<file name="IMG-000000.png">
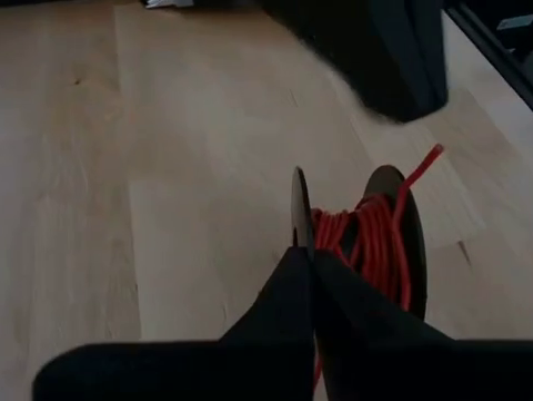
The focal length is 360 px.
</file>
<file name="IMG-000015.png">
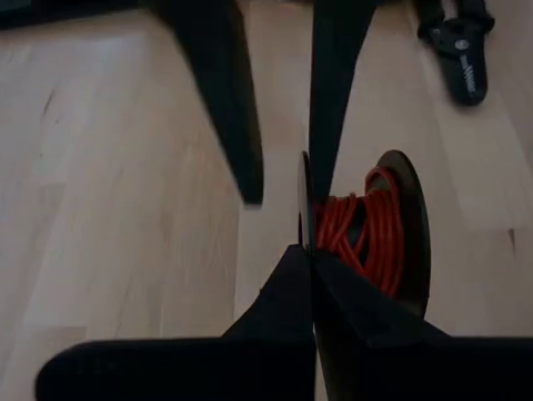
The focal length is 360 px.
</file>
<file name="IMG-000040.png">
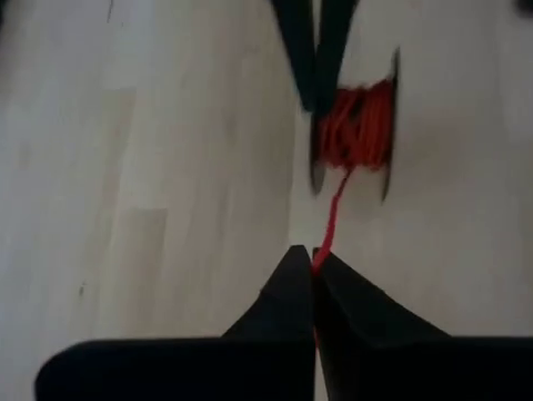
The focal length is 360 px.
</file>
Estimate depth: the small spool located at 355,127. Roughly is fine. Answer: 15 centimetres
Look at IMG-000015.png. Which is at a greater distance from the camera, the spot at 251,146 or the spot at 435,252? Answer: The spot at 435,252
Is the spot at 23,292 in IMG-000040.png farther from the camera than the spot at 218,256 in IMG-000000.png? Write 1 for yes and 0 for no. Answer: 1
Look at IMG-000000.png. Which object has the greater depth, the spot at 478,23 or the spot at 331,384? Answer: The spot at 478,23
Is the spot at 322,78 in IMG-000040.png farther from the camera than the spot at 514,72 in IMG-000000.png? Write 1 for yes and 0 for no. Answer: 0
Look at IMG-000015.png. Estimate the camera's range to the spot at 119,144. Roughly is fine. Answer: 28 centimetres
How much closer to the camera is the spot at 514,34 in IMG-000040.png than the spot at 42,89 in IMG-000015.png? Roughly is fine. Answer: 10 centimetres
